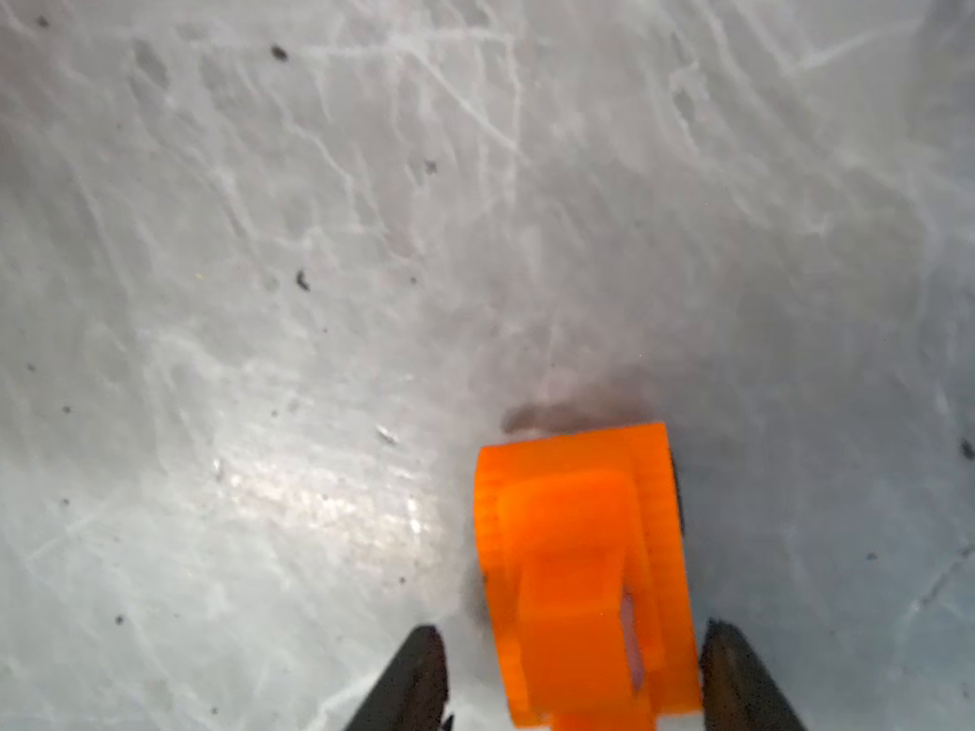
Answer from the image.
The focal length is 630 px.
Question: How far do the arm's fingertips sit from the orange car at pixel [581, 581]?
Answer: 2.5 cm

